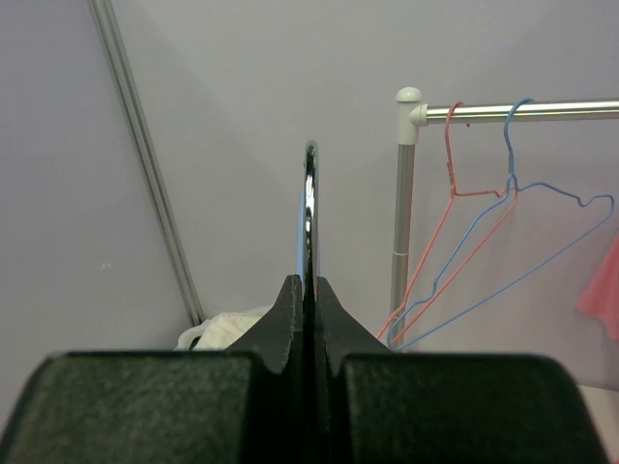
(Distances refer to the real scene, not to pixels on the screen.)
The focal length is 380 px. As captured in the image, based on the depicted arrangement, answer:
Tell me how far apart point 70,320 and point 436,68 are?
83.2cm

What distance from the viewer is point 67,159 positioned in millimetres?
741

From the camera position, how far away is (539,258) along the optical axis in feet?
2.11

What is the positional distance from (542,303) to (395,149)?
14.97 inches

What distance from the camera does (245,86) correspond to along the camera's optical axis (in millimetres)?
729

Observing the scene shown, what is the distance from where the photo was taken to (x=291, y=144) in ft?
2.43

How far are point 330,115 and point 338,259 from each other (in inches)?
11.66

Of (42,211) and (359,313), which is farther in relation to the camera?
(359,313)

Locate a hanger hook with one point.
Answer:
[310,193]

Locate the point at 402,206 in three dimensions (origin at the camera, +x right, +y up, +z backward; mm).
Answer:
(113, 38, -480)

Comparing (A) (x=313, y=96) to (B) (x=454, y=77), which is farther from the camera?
(A) (x=313, y=96)

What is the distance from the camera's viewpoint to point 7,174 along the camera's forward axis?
0.65 m

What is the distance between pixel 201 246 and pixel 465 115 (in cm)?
72.8

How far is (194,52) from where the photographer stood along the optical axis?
742 mm

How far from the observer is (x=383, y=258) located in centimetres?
76.4

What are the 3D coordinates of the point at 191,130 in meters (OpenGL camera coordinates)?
(-0.267, 0.230, -0.824)

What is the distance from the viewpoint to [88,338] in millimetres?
802

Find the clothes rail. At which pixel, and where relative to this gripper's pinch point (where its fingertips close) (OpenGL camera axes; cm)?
(522, 108), offset (21.5, 14.9, -23.3)

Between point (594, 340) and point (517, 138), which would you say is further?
point (594, 340)
